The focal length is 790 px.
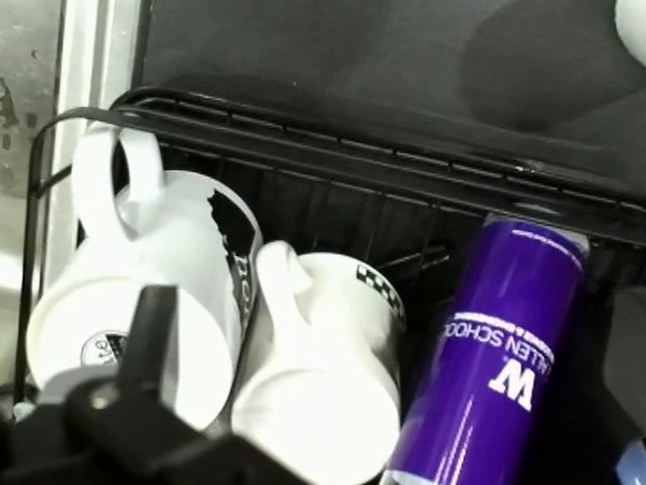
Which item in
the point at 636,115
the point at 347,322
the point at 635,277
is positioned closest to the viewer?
the point at 347,322

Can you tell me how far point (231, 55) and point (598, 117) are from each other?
0.19 m

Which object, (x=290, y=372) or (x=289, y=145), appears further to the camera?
(x=289, y=145)

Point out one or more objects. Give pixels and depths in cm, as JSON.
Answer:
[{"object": "purple pump bottle", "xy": [491, 348], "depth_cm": 32.0}, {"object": "larger white mug", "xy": [196, 255], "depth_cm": 31.8}, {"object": "smaller white mug", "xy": [332, 402], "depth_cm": 32.5}]

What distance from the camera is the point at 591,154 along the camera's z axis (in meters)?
0.42

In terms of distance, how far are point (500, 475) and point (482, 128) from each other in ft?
0.61

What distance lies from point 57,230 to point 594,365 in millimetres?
297

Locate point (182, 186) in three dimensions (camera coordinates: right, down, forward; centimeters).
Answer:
(-6.7, -2.6, 36.7)

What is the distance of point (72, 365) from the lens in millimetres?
305

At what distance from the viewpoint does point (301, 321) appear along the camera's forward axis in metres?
0.34

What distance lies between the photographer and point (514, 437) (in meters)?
0.31

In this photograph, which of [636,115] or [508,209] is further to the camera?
[636,115]

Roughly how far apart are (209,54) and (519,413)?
0.23 meters

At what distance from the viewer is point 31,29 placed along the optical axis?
540 mm

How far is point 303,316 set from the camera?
344 millimetres

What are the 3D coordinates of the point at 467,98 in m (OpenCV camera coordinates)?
(0.073, -0.074, 0.412)

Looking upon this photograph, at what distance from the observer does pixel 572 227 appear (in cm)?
33.7

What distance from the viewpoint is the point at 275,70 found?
41.3 cm
